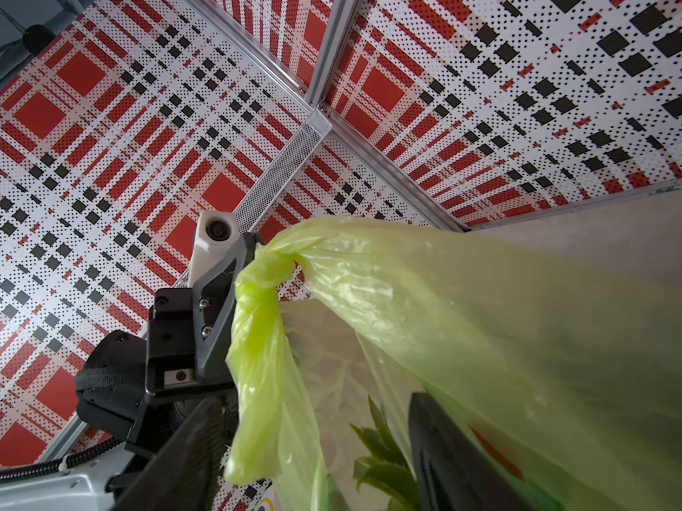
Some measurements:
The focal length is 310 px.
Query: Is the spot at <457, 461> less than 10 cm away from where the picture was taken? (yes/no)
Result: yes
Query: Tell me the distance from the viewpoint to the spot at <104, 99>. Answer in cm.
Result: about 61.4 cm
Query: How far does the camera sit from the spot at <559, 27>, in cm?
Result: about 36.9 cm
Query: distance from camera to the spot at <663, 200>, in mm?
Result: about 400 mm
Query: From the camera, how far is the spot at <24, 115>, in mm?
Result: about 571 mm
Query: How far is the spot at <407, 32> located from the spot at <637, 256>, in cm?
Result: about 39.5 cm
